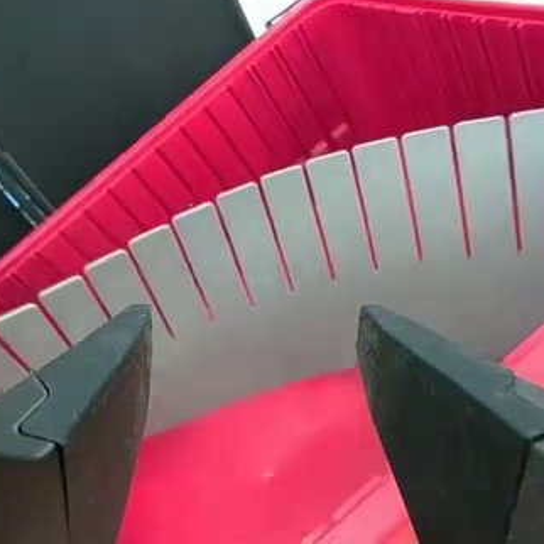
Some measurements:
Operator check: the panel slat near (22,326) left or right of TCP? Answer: Left.
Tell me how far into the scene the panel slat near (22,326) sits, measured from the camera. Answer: 37 cm.
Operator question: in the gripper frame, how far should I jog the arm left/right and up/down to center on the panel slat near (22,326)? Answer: Left by 14 cm, down by 13 cm.
